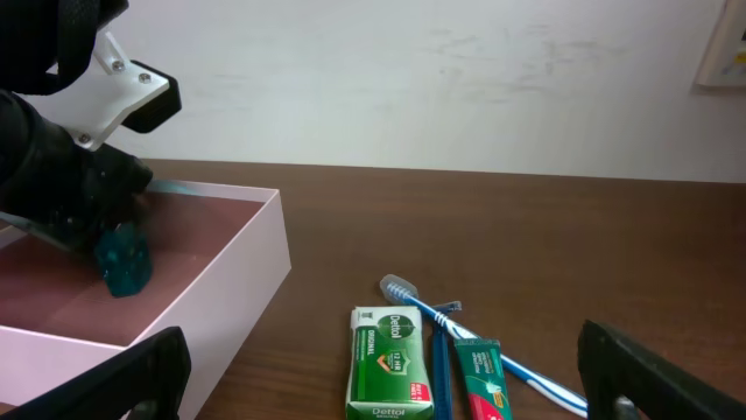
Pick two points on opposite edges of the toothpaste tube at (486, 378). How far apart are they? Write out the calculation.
Actual size ~ 2.7 cm
Edge pixels: (466, 382), (504, 376)
Apparent size = sqrt((504 - 466)**2 + (382 - 376)**2) = 38 px
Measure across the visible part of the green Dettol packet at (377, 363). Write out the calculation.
Actual size ~ 4.9 cm
Edge pixels: (351, 363), (423, 363)
Apparent size = 423 - 351 = 72 px
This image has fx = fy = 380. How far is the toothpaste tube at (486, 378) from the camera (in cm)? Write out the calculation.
Distance from the camera = focal length * actual size / apparent size = 380 * 2.7 / 38 = 27.0 cm
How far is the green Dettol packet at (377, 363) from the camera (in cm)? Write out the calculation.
Distance from the camera = focal length * actual size / apparent size = 380 * 4.9 / 72 = 25.9 cm
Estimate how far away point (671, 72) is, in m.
0.512
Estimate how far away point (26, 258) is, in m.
0.321
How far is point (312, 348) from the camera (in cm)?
30.7
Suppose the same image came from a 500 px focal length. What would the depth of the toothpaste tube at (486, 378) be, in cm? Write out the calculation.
Distance from the camera = focal length * actual size / apparent size = 500 * 2.7 / 38 = 35.5 cm
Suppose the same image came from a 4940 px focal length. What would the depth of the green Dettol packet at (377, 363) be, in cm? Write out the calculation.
Distance from the camera = focal length * actual size / apparent size = 4940 * 4.9 / 72 = 336.2 cm
